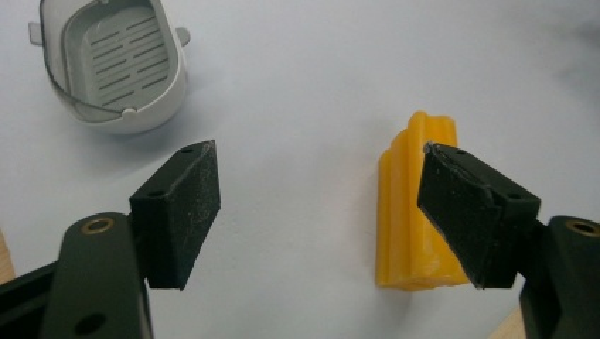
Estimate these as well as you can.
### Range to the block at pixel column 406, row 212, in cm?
Approximately 18.9 cm

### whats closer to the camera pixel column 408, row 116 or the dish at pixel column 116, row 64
The dish at pixel column 116, row 64

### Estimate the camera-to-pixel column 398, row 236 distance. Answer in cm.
Approximately 19.5 cm

